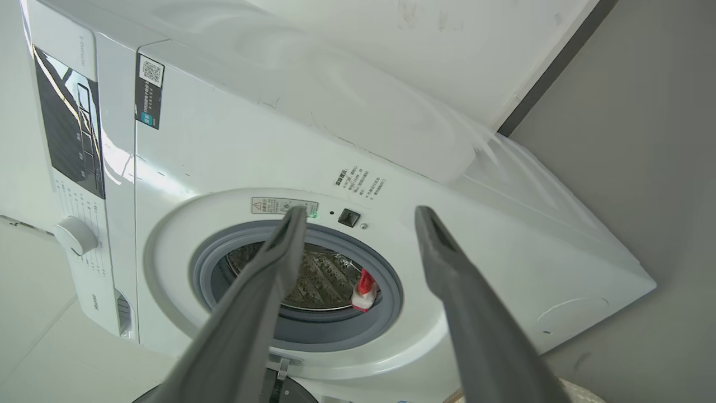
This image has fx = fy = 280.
foreground pick, the surface at [405, 319] vs the surface at [307, 351] - the surface at [405, 319]
the surface at [182, 273] camera depth - 425 millimeters
farther item, the surface at [161, 173] vs the surface at [427, 31] - the surface at [427, 31]
camera range to the surface at [522, 63] - 749 millimeters
the surface at [262, 277] camera range - 77 millimeters
real distance the surface at [262, 277] to the surface at [405, 319] - 449 millimeters
